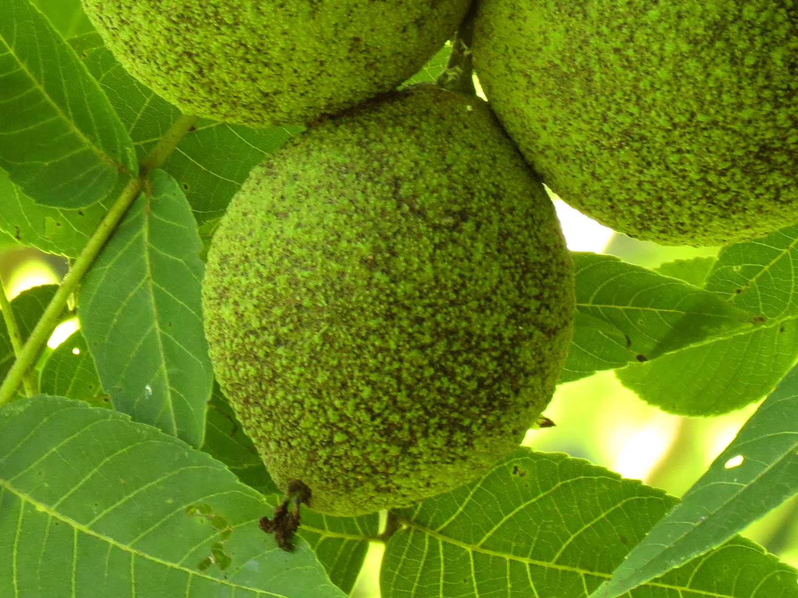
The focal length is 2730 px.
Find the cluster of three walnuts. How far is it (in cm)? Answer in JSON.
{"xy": [442, 178], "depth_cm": 33.2}
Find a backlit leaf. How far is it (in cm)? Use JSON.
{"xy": [554, 554], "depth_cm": 35.0}
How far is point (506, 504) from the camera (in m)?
0.35
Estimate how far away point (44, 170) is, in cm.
36.3
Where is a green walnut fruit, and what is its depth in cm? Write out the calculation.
Position in the image: (388, 302)
Opposite edges: (340, 510), (440, 90)
Size in the image = √((440 − 340)² + (510 − 90)²) = 432 px
Physical size ≈ 5.2 cm
Distance from the camera = focal length × physical size / size in the image = 2730 × 5.2 / 432 = 32.9 cm
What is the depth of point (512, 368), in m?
0.33
